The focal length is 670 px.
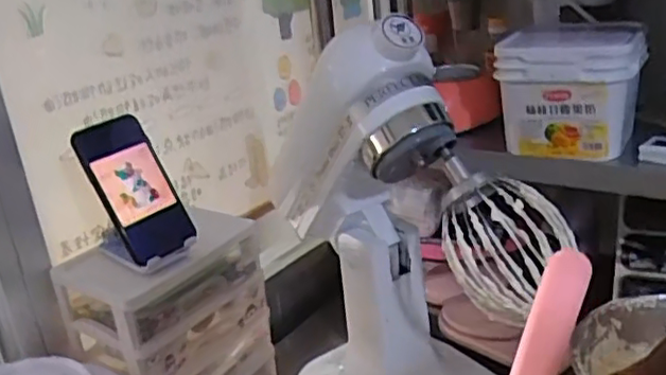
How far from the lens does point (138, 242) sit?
0.69m

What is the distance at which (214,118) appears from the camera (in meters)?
0.96

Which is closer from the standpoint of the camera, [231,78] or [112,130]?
[112,130]

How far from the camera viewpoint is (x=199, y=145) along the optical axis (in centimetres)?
94.0

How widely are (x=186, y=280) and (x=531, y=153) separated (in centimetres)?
46.3

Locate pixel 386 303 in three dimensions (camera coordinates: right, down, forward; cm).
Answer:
(6.5, 14.0, 80.4)

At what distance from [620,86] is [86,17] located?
63.0 cm

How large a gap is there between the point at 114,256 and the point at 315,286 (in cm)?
43.1

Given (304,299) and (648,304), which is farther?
(304,299)

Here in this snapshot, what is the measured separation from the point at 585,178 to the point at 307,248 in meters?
0.45

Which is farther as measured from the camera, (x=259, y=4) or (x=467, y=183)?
(x=259, y=4)

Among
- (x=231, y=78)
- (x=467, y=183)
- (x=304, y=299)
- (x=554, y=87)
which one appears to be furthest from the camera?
(x=304, y=299)

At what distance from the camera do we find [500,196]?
0.67m

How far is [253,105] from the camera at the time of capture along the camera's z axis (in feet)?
3.33

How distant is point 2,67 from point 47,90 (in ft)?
0.19

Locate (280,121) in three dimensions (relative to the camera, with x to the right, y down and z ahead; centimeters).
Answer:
(-8.0, -10.1, 101.9)

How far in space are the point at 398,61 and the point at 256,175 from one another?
0.40 meters

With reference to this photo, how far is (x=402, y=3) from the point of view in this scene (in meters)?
1.11

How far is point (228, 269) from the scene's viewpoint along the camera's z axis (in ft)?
2.52

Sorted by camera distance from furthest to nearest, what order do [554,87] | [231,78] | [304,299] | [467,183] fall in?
1. [304,299]
2. [231,78]
3. [554,87]
4. [467,183]

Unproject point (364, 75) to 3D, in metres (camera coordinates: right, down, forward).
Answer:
(0.034, -0.122, 0.727)

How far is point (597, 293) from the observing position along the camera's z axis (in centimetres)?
118.2

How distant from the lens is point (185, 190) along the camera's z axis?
928 millimetres
